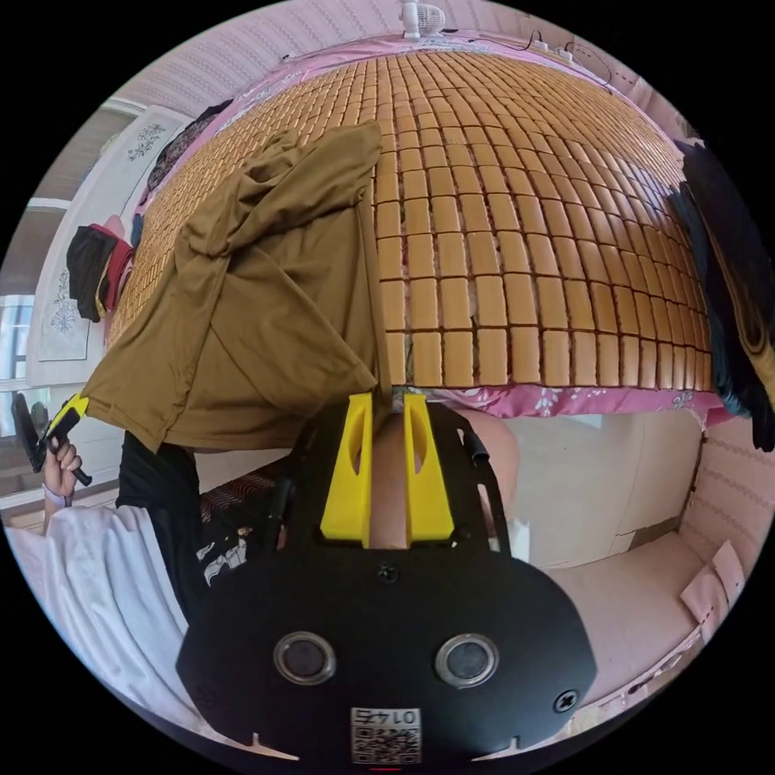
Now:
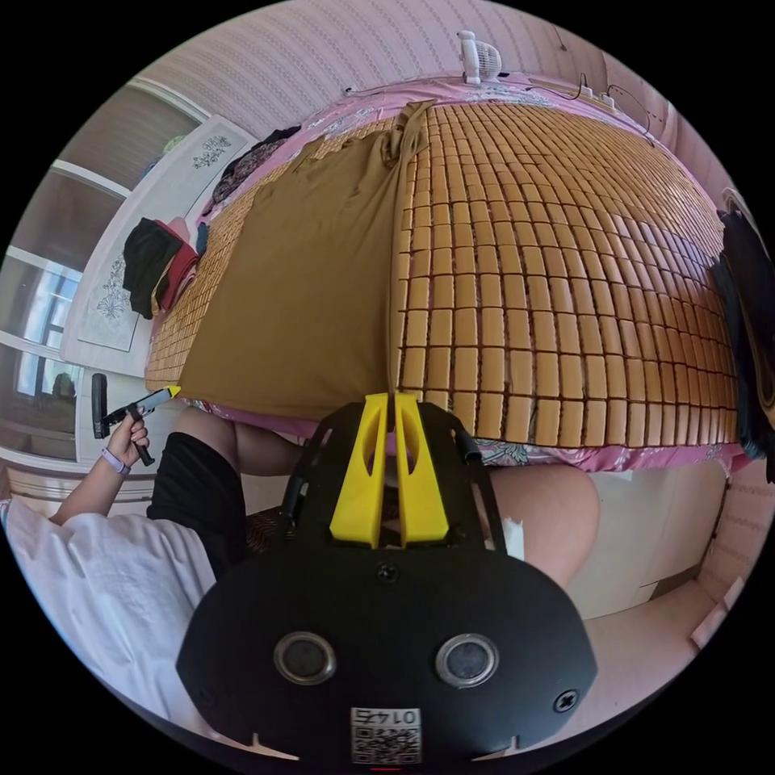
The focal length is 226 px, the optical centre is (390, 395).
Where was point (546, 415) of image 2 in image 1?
[425, 350]
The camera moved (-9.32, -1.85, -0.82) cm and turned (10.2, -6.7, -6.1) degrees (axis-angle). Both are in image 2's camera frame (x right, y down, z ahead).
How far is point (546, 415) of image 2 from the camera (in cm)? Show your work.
Match in image 1: (425, 350)
Lens distortion: too large to triangulate
Estimated depth ≈ 17.8 cm
